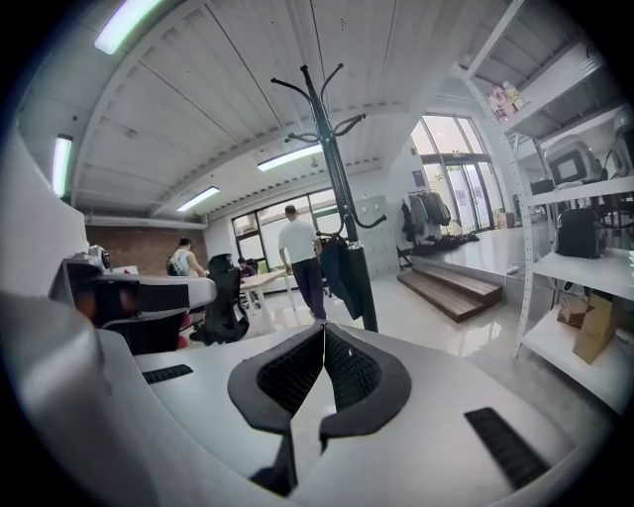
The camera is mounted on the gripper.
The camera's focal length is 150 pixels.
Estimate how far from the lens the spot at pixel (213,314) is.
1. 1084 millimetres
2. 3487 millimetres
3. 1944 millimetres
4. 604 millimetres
1. 1084 millimetres
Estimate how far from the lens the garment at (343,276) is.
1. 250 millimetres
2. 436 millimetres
2. 436 millimetres
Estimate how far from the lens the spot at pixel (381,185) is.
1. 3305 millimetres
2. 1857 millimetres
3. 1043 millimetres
1. 3305 millimetres
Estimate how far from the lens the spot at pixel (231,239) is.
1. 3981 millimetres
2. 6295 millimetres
1. 3981 millimetres
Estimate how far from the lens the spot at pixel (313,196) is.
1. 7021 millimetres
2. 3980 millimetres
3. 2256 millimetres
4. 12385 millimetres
2. 3980 millimetres
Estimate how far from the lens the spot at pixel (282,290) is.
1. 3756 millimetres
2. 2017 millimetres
1. 3756 millimetres
